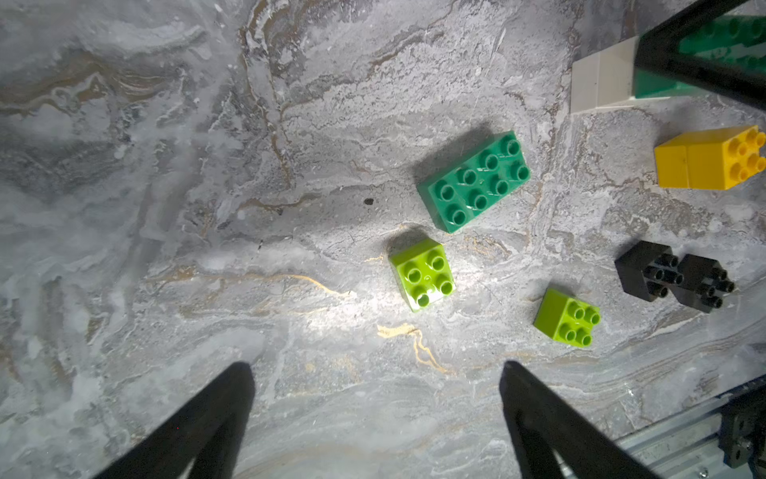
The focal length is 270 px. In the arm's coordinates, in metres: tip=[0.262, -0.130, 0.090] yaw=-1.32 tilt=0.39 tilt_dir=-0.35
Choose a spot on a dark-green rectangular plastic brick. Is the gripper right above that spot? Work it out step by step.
Dark-green rectangular plastic brick: at (459, 193)
Where the gripper would land: (349, 295)
Gap right in the image ≈ 0.061 m
Gap up in the image ≈ 0.060 m
Image right, in the arm's axes = (cos(yaw), sin(yaw)) = (cos(-1.32), sin(-1.32)) = (0.248, -0.969)
Image up, in the arm's axes = (-sin(yaw), cos(yaw)) = (0.969, 0.248)
Move = gap right × image right + gap up × image up = 0.061 × (0.248, -0.969) + 0.060 × (0.969, 0.248) = (0.073, -0.044) m
Target = tip + move = (0.262, -0.130) + (0.073, -0.044) = (0.335, -0.174) m
Distance to move = √(0.073² + (-0.044)²) = 0.085 m
Lined up (within 0.02 m)? 0.085 ≥ 0.02, so no
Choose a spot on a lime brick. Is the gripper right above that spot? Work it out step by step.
Lime brick: at (567, 318)
Where the gripper would land: (349, 295)
Gap right in the image ≈ 0.151 m
Gap up in the image ≈ -0.022 m
Image right, in the arm's axes = (cos(yaw), sin(yaw)) = (cos(-1.32), sin(-1.32)) = (0.248, -0.969)
Image up, in the arm's axes = (-sin(yaw), cos(yaw)) = (0.969, 0.248)
Move = gap right × image right + gap up × image up = 0.151 × (0.248, -0.969) + (-0.022) × (0.969, 0.248) = (0.016, -0.152) m
Target = tip + move = (0.262, -0.130) + (0.016, -0.152) = (0.278, -0.282) m
Distance to move = √(0.016² + (-0.152)²) = 0.153 m
Lined up (within 0.02 m)? 0.153 ≥ 0.02, so no
